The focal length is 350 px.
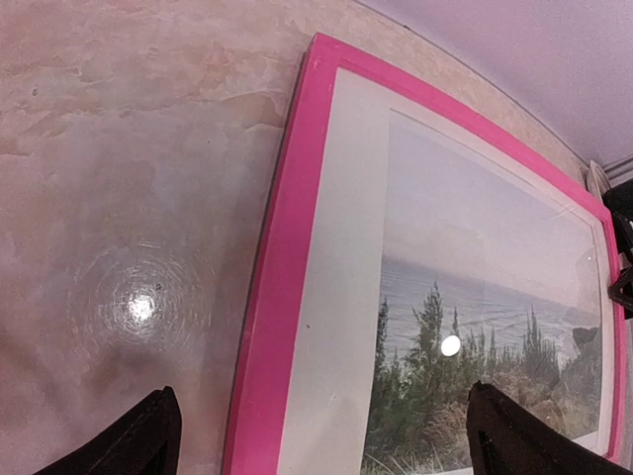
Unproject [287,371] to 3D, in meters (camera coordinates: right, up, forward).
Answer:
(-0.014, -0.060, 0.149)

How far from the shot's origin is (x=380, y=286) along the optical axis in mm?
200

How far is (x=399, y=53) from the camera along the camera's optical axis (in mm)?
308

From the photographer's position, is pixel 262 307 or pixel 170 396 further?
pixel 262 307

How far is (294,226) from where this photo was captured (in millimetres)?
174

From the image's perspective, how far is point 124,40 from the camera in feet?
0.57

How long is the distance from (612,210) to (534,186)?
1.367 feet

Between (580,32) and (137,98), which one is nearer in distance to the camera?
(137,98)

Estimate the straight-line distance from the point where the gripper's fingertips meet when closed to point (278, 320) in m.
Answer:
0.07

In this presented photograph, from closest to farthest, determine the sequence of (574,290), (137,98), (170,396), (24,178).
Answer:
(170,396), (24,178), (137,98), (574,290)

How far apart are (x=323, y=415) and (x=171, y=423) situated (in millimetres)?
93

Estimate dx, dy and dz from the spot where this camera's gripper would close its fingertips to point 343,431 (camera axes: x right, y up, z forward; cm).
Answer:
(1.2, -5.0, 6.9)

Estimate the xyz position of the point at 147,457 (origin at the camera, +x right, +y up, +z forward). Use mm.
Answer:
(-46, -60, 74)

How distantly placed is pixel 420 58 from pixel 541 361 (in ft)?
1.05

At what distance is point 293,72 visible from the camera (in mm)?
229

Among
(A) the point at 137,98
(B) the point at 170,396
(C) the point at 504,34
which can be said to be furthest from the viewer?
(C) the point at 504,34

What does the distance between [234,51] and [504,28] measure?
14.20 inches

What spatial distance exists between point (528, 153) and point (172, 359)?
1.187ft

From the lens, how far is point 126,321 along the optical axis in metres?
0.14

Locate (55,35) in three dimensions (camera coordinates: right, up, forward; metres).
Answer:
(-0.165, 0.128, 0.150)

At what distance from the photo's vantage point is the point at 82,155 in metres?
0.14

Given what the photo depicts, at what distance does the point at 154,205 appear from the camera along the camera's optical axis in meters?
0.16

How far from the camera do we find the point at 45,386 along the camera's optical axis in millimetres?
108

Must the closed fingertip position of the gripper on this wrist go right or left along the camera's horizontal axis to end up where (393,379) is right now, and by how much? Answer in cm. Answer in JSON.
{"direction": "right", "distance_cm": 4.2}

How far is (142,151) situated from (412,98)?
20.6cm

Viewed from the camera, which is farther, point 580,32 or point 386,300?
point 580,32

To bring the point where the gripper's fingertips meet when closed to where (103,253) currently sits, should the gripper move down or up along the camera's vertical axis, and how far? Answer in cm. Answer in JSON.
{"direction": "up", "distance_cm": 4.4}
